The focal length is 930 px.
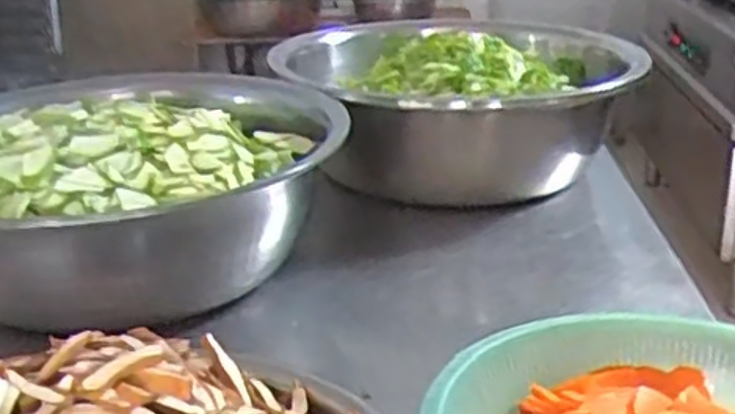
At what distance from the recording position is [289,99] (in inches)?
49.93

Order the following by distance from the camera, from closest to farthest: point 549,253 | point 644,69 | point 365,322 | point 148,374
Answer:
point 148,374 < point 365,322 < point 549,253 < point 644,69

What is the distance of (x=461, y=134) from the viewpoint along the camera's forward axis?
1.240 m

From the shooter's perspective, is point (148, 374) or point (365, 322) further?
point (365, 322)

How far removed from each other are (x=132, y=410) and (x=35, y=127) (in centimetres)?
65.5

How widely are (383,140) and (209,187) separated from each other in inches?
13.28

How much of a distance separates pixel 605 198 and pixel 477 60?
267 millimetres

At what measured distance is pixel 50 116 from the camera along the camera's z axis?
1060 millimetres

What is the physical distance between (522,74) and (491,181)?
17.8 centimetres

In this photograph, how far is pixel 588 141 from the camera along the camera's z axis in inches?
54.51

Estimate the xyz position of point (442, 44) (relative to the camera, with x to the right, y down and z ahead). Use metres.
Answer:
(0.113, -0.244, 1.407)

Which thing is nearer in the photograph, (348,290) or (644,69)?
(348,290)

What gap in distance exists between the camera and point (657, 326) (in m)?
0.777

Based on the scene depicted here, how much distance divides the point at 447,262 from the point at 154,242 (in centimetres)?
41.1

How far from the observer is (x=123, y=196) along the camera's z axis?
0.930 metres

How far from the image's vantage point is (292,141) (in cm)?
116.2

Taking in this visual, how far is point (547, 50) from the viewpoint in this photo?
1.575 m

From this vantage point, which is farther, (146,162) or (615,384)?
(146,162)

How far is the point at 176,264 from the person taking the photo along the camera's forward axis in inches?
35.61

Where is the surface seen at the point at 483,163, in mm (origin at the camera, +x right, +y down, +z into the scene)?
(159, -59, 1295)

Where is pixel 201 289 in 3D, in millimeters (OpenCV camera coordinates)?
(-173, 86, 962)

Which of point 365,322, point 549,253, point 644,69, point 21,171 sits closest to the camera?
point 21,171

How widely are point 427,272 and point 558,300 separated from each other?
155mm
